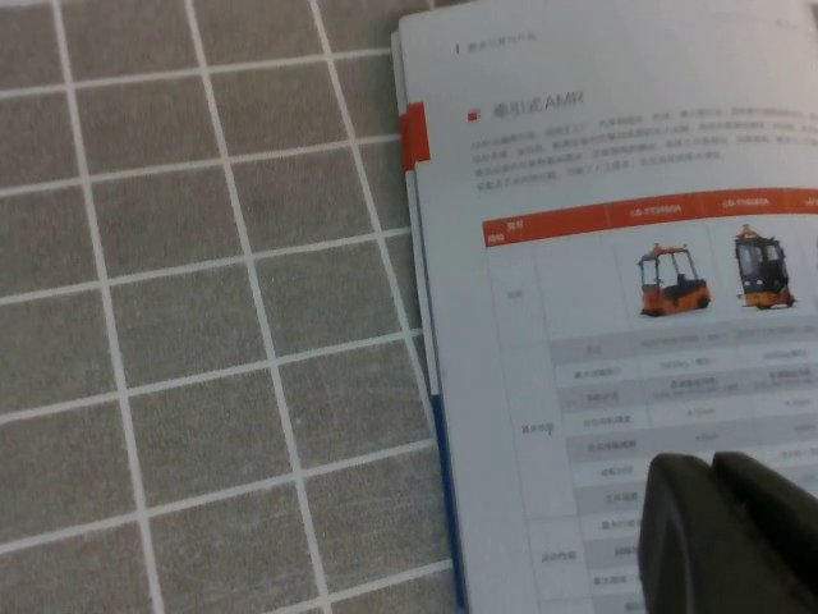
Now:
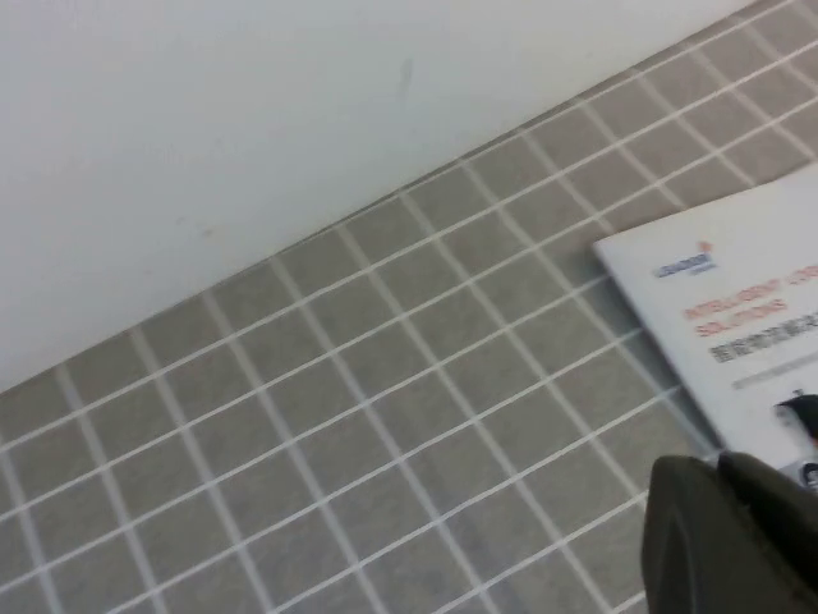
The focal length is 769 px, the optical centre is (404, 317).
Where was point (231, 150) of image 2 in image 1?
out of view
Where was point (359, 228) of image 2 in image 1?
out of view
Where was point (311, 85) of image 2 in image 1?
out of view
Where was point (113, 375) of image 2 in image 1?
out of view
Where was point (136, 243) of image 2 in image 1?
out of view
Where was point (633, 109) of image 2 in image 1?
out of view
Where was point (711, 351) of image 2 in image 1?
out of view
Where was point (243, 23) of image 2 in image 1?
out of view
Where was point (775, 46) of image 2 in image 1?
out of view
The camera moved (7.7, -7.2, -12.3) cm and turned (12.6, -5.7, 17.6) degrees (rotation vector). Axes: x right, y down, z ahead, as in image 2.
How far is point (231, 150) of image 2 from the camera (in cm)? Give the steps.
Match in image 1: out of view, so can't triangulate
Depth ≈ 44.4 cm
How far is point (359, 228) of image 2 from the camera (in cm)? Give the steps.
Match in image 1: out of view, so can't triangulate
Depth ≈ 55.9 cm
